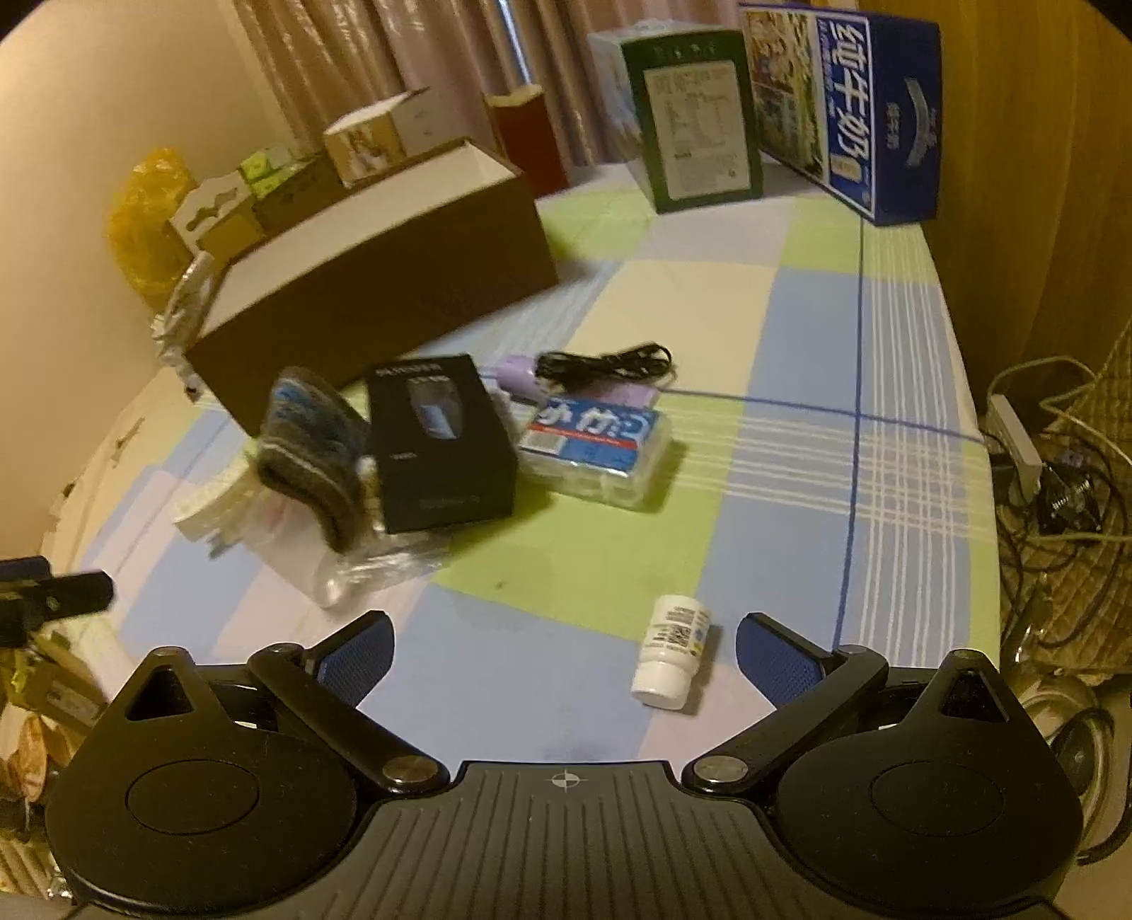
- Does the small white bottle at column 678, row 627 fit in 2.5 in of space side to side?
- Yes.
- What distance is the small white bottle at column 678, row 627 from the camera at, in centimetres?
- 22.4 cm.
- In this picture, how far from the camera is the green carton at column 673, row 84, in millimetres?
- 399 mm.
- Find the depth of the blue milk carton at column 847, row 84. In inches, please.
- 13.5 in.
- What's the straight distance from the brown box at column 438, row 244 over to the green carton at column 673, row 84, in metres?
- 0.285 m.
